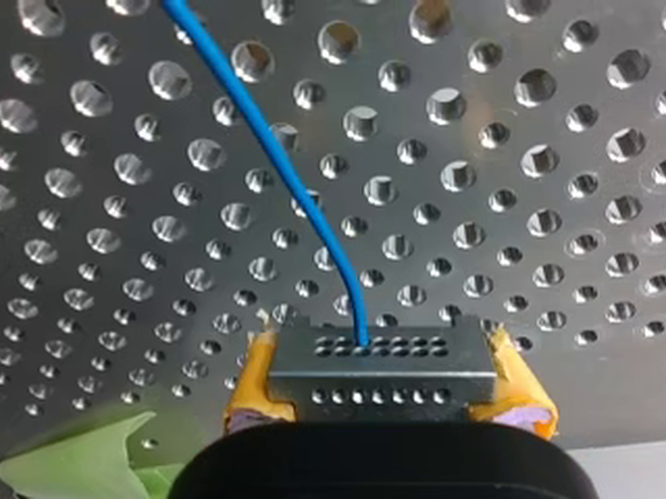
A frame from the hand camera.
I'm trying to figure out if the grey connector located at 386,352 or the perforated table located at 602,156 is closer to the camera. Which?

The grey connector

